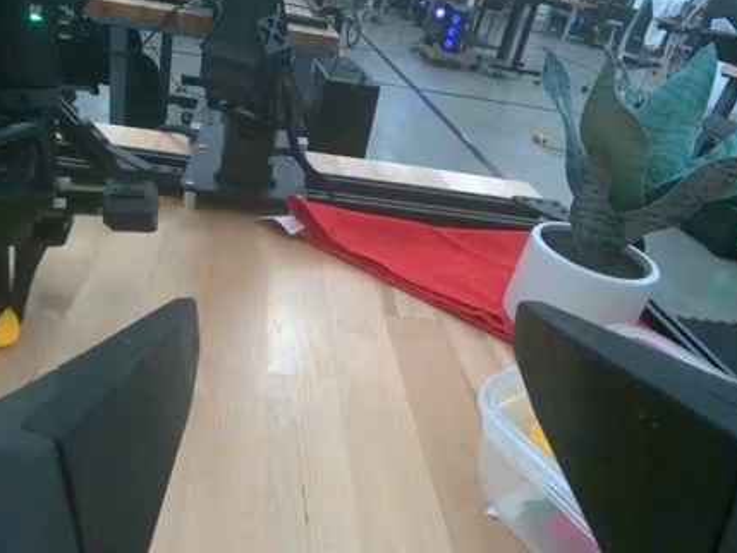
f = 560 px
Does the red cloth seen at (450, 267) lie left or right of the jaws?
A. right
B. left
A
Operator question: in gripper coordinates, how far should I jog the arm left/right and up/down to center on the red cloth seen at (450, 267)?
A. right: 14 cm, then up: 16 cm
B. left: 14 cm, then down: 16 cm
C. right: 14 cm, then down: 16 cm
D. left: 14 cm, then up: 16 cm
C
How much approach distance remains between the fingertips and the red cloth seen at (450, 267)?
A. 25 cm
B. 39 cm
B
